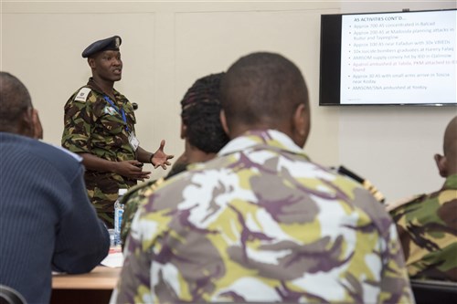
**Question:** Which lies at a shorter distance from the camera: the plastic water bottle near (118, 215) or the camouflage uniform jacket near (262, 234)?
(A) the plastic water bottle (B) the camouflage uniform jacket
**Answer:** (B) the camouflage uniform jacket

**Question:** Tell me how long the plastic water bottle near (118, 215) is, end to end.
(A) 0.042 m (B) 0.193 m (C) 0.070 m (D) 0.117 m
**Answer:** (B) 0.193 m

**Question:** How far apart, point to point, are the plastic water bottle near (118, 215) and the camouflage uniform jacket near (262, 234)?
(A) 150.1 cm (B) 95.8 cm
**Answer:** (A) 150.1 cm

